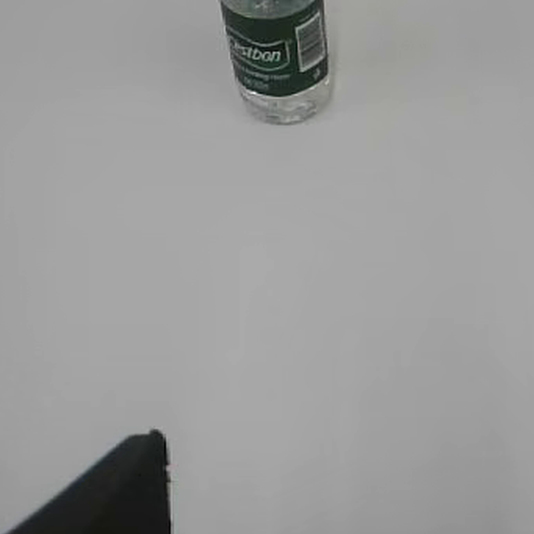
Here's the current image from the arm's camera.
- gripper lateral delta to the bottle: Left by 4.1 cm.
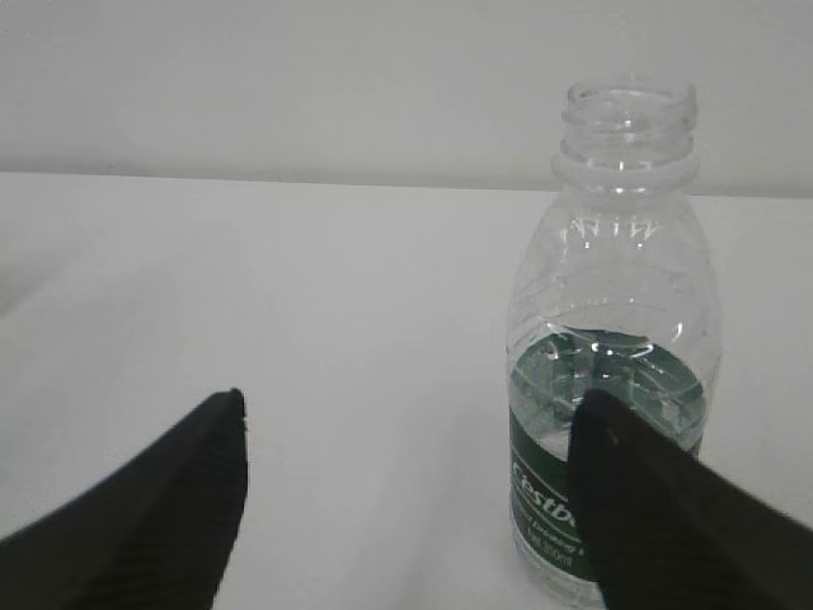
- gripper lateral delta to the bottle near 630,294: Right by 13.4 cm.
